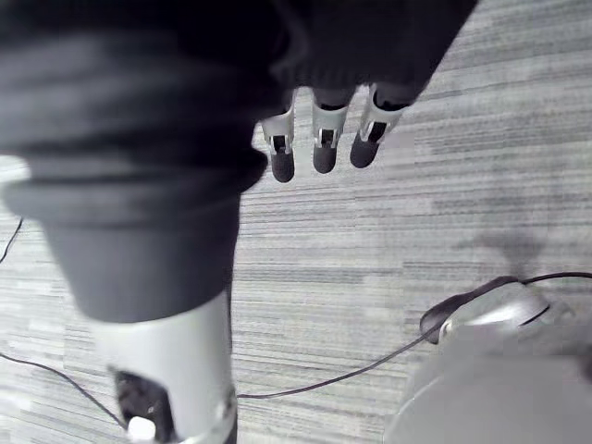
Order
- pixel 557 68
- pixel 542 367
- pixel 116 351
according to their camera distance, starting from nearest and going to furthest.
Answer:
pixel 116 351 → pixel 542 367 → pixel 557 68

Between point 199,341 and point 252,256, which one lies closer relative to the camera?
point 199,341

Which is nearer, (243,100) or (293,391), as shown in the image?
(243,100)

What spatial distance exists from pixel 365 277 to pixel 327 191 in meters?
0.197

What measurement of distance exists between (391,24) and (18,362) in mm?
1170

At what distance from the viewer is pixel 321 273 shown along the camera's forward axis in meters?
0.596

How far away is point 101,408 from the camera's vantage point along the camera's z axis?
69.7 centimetres

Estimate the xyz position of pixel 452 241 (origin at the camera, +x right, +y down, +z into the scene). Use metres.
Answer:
(0.305, 0.018, 0.533)

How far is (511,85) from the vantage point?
526 millimetres

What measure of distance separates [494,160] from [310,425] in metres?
0.641

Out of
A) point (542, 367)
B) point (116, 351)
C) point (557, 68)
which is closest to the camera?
point (116, 351)

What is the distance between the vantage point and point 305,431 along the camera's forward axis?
59.5cm

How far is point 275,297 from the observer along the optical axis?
0.621 m

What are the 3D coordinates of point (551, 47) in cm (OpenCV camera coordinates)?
(48.3, -34.3, 51.2)

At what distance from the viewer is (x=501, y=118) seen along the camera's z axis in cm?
52.6

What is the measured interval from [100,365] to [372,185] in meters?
0.794

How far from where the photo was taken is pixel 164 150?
1.74 inches

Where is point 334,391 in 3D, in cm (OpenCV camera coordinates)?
(8.9, 32.7, 57.8)

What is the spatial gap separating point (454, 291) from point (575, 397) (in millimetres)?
341

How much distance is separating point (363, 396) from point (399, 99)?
59.7 cm

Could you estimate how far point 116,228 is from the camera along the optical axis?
0.047m

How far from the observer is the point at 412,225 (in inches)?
21.75

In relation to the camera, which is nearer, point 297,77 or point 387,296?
point 297,77
